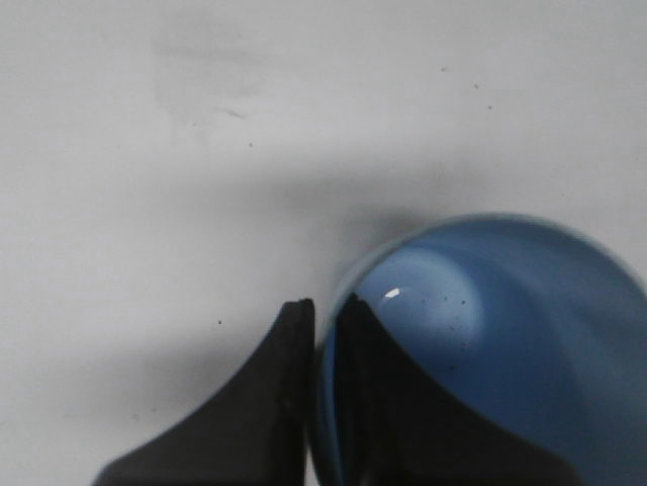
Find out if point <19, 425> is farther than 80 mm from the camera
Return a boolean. true
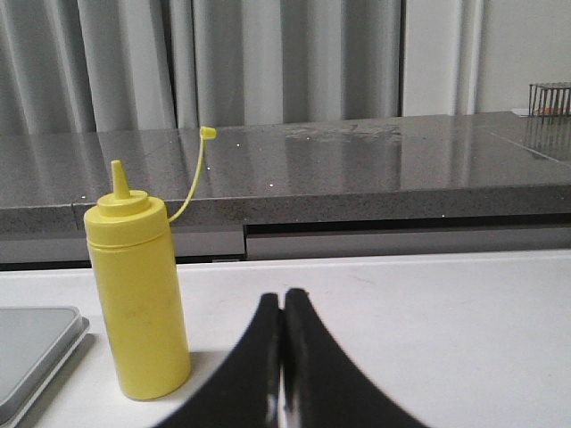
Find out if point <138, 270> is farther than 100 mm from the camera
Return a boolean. true
